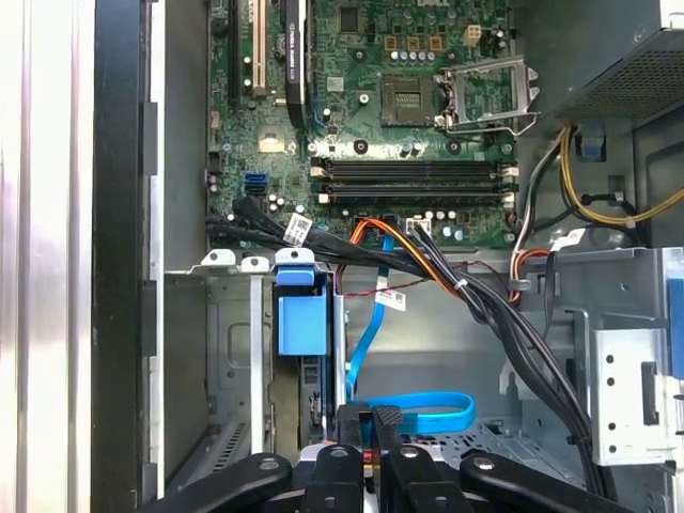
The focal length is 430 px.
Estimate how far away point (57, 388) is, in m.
0.337
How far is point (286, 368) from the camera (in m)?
0.194
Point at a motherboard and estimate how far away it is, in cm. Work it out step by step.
Location: (355, 109)
Edges: (209, 120), (515, 124)
Apparent size = √((515 − 209)² + (124 − 120)²) = 306 px
True size ≈ 23.8 cm
Distance = focal length × true size ÷ apparent size = 430 × 23.8 ÷ 306 = 33.4 cm
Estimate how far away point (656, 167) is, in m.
0.332
